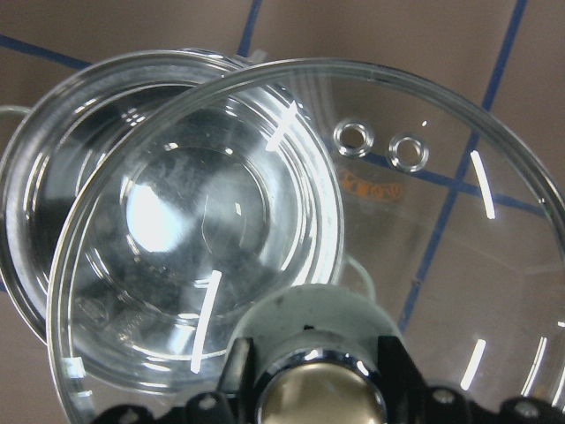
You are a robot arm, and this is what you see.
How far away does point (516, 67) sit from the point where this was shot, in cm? 39.2
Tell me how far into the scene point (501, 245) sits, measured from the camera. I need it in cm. 41.4
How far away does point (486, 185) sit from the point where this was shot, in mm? 406
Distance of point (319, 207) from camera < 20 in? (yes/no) Yes
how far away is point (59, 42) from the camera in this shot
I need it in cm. 38.8
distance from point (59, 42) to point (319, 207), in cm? 29.9
